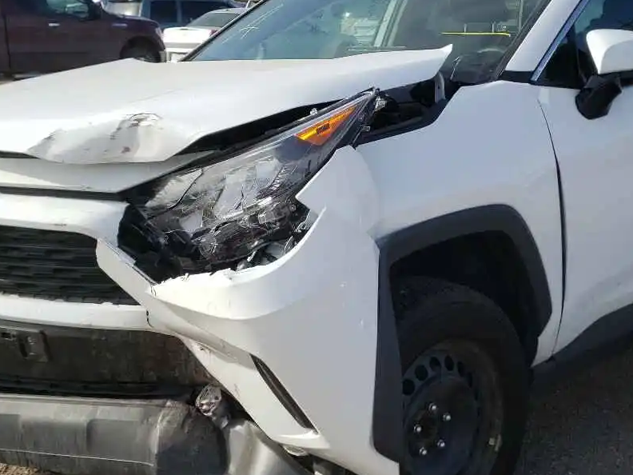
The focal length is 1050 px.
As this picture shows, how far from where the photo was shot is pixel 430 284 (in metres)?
2.84

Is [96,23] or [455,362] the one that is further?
[96,23]

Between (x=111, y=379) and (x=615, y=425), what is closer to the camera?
(x=111, y=379)

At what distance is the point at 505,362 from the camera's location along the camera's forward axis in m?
3.03

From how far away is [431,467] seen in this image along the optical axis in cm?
297

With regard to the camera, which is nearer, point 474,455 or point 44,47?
point 474,455

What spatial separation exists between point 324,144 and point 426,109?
523 millimetres

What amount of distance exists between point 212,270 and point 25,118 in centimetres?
78

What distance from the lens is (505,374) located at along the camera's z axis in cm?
306

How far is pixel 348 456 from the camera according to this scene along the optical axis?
2.53 metres

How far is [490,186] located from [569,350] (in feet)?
2.49

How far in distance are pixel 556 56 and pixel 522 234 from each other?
673mm

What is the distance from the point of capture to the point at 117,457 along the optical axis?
2683 millimetres

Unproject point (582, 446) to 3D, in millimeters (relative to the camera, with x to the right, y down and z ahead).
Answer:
(978, 768, 3841)

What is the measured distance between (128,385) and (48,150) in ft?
2.08

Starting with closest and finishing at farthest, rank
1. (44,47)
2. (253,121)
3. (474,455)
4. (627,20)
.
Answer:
(253,121)
(474,455)
(627,20)
(44,47)

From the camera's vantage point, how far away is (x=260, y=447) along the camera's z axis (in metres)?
2.57

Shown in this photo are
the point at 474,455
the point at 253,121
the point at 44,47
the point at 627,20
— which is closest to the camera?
the point at 253,121

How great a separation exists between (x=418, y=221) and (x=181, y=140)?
646 millimetres

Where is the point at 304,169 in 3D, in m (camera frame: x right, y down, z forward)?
(-0.03, -0.16, 2.45)

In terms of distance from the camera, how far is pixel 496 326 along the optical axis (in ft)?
9.65

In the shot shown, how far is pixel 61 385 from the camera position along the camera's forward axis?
2.82 meters

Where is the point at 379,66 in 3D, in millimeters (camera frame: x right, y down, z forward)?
(173, -470, 2871)
